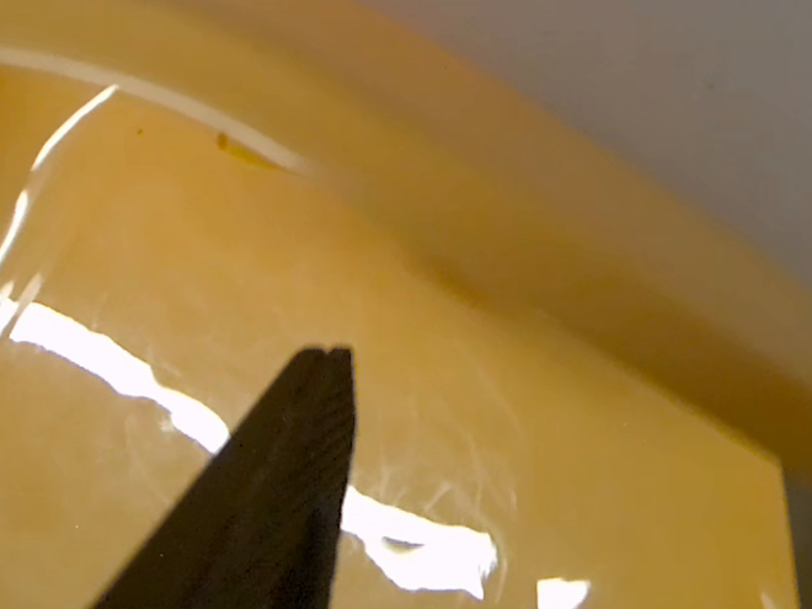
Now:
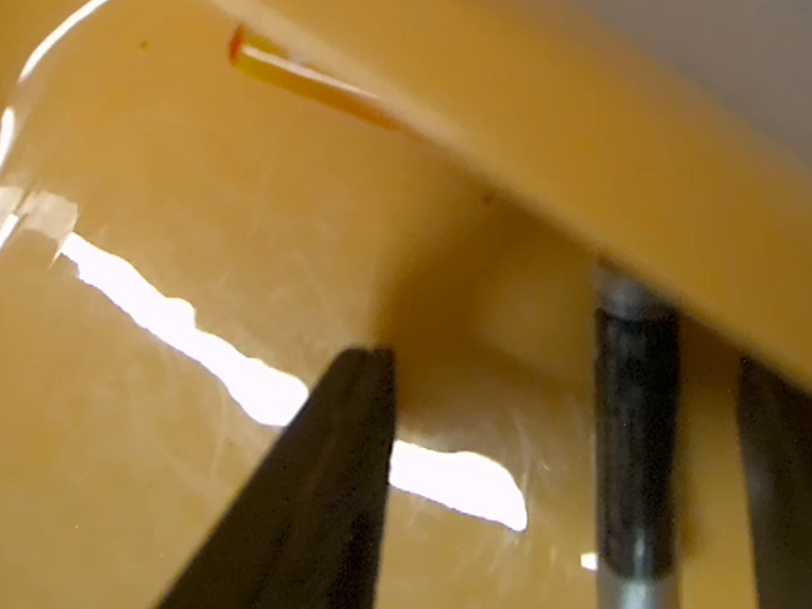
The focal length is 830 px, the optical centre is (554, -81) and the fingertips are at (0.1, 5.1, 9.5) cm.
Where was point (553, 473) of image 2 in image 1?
[504, 500]
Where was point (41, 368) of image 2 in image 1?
[46, 421]
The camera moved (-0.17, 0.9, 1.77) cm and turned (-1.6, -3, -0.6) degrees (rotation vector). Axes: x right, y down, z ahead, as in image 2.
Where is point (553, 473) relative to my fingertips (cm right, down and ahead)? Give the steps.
Same point in image 1: (504, 500)
Lens distortion: small, but non-square pixels can throw off triangulation
Estimated depth ≈ 10.0 cm
Right of the camera ≈ 0.0 cm
Down from the camera ≈ 6.2 cm
From the fingertips = (right, down, depth) - fingertips = (0.0, 6.2, 10.0) - (0.1, 5.1, 9.5) = (-0.1, 1.1, 0.5) cm
Would closing now pinch that exact spot? maybe
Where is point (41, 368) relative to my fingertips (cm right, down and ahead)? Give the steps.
Same point in image 1: (46, 421)
Lens distortion: small
With the camera's turn undone = (46, 421) rotated by (1.6, 3, 0.6) degrees = (107, 371)
Disparity in x = 107 - 41 = 66 px
Pixels from centre = 107 - 554 = -447 px
Depth = (focal length * move right - pixels from centre * move ahead) / disparity = (830 * (-0.17) - (-447) * 1.77) / 66 = (-141.1 - (-791.19)) / 66 = 650.09 / 66 = 9.8 cm
Right of the camera ≈ -6.1 cm
Down from the camera ≈ 5.0 cm
From the fingertips = (right, down, depth) - fingertips = (-6.1, 5.0, 9.8) - (0.1, 5.1, 9.5) = (-6.2, -0.1, 0.3) cm
Would closing now pinch that exact spot? no
